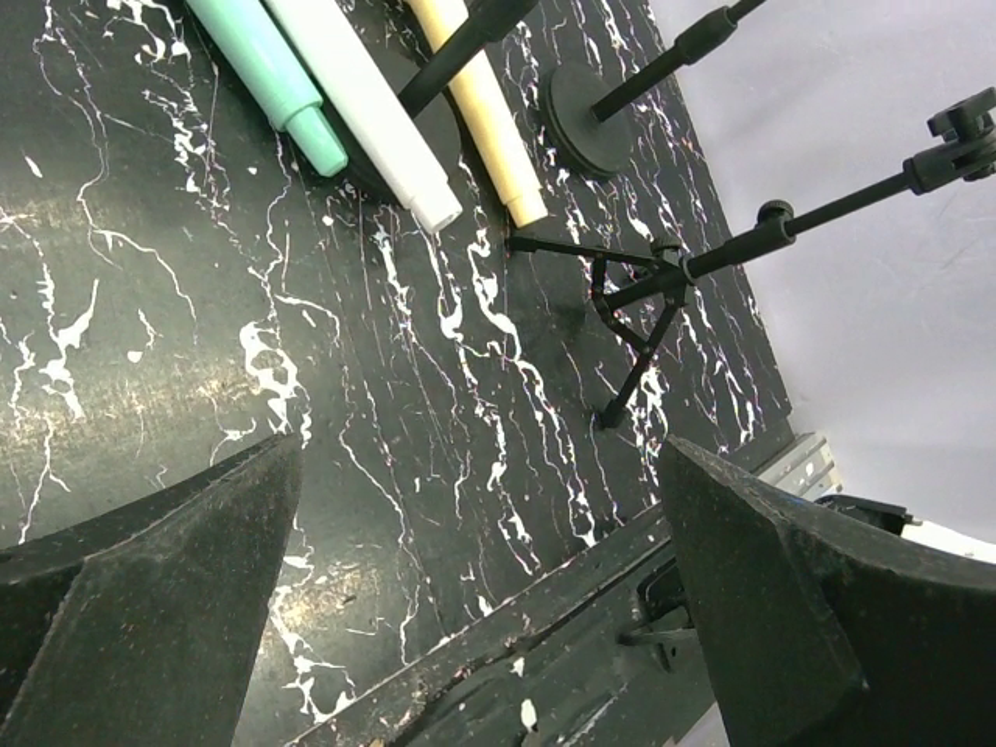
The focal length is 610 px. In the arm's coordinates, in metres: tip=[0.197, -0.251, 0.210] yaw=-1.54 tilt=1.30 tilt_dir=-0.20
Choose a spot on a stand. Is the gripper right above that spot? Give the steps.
Stand: pixel (967, 154)
Where the gripper would land: (221, 520)
Error right in the picture ≈ 0.247 m
Error up in the picture ≈ 0.174 m
Picture right, in the arm's axes = (cos(yaw), sin(yaw)) = (cos(-1.54), sin(-1.54)) = (0.031, -1.000)
Picture up, in the arm's axes = (-sin(yaw), cos(yaw)) = (1.000, 0.031)
Move = error right × picture right + error up × picture up = 0.247 × (0.031, -1.000) + 0.174 × (1.000, 0.031) = (0.182, -0.242) m
Goal = tip + move = (0.197, -0.251) + (0.182, -0.242) = (0.379, -0.493) m
Length of the move = √(0.182² + (-0.242)²) = 0.303 m
Lined up (within 0.02 m)? 0.303 ≥ 0.02, so no
